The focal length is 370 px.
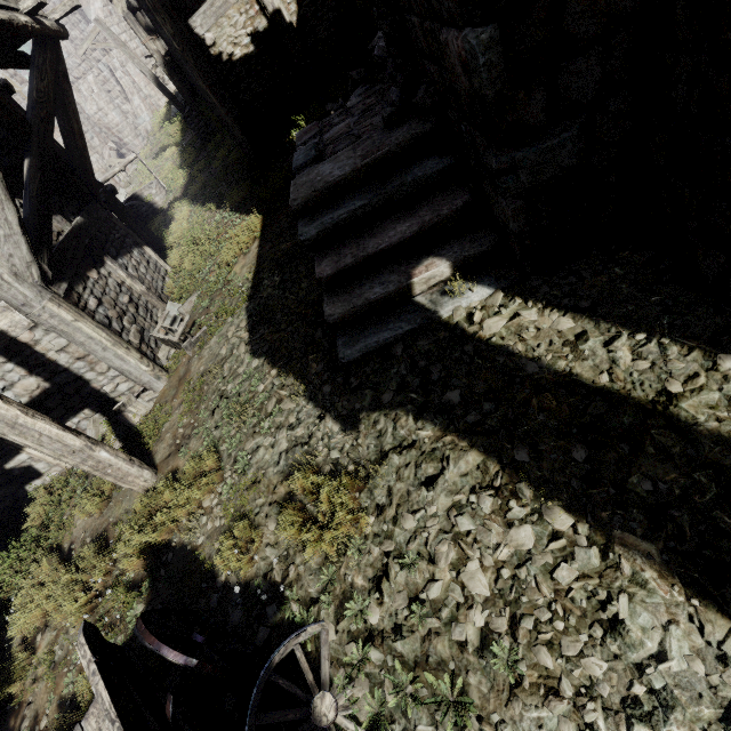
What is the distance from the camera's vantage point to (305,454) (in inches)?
172

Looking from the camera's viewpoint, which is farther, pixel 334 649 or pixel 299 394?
pixel 299 394

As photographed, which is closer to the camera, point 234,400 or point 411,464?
point 411,464

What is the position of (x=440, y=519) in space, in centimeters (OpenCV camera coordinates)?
(67, 138, 328)

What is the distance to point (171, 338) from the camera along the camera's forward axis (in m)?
7.32

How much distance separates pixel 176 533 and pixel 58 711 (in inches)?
88.2

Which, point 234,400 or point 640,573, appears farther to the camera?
point 234,400

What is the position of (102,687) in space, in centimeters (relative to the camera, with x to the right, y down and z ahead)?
(-187, 228, 259)

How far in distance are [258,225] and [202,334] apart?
9.79 ft

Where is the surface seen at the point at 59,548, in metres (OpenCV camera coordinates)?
(-5.19, 3.11, 6.20)

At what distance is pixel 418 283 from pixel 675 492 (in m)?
3.19

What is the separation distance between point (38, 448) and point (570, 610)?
6.06m

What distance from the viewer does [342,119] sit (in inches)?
270

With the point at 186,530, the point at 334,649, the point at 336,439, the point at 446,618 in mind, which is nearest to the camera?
the point at 446,618

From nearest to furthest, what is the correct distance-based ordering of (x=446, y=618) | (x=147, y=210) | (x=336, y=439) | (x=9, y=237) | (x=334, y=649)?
(x=446, y=618), (x=334, y=649), (x=336, y=439), (x=9, y=237), (x=147, y=210)

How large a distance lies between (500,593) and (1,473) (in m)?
9.44

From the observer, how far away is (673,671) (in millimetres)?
2178

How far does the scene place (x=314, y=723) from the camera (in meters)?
2.76

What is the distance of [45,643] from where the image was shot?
202 inches

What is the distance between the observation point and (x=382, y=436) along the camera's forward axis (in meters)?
4.03

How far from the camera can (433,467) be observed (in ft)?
11.7

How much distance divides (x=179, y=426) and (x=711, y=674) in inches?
259

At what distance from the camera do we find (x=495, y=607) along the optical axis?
2760 mm
